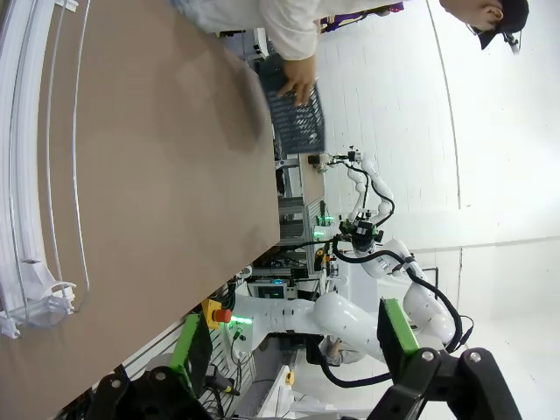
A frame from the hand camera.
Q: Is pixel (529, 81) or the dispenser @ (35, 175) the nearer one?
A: dispenser @ (35, 175)
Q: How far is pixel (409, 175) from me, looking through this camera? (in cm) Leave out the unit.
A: 392.2
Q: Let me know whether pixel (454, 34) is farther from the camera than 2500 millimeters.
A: yes
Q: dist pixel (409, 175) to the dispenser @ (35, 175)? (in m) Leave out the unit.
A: 4.167
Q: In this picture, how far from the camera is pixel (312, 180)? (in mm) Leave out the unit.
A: 2879
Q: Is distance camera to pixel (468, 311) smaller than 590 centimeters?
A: yes
